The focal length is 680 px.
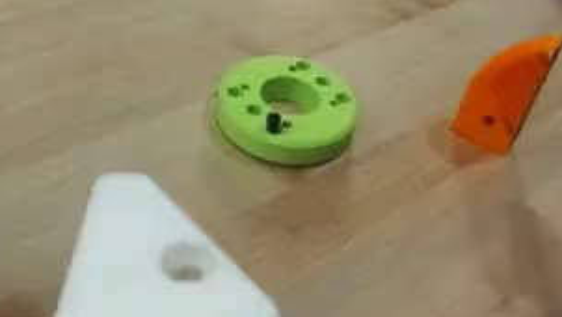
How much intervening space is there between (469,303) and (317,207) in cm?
9.4

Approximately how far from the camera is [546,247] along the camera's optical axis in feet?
1.297

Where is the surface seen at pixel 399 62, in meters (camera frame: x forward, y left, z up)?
(0.509, -0.089, 0.073)

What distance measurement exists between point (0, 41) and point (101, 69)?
0.072 m

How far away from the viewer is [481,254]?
1.257 ft

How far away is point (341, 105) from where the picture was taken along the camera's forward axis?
424 mm

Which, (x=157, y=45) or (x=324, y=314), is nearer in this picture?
(x=324, y=314)

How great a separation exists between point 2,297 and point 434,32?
0.382 meters

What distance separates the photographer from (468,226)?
0.397 metres

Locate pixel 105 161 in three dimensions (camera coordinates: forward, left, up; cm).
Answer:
(38.6, 10.0, -0.1)

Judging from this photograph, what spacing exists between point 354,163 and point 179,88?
125 mm

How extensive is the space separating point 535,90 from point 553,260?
100 mm

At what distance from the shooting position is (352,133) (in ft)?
1.392

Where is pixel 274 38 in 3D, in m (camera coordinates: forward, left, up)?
(0.504, 0.005, 0.090)

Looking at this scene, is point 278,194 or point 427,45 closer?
point 278,194

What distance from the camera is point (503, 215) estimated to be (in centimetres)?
40.9

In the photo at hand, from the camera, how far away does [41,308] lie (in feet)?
1.030

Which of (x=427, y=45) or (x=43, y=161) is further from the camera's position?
(x=427, y=45)

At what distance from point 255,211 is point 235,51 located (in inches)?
5.95

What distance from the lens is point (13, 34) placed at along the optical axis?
456 mm

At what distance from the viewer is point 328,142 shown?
0.401 meters

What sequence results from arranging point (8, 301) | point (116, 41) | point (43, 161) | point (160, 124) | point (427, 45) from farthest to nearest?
1. point (427, 45)
2. point (116, 41)
3. point (160, 124)
4. point (43, 161)
5. point (8, 301)

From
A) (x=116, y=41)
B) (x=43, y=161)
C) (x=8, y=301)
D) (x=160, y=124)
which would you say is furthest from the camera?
(x=116, y=41)
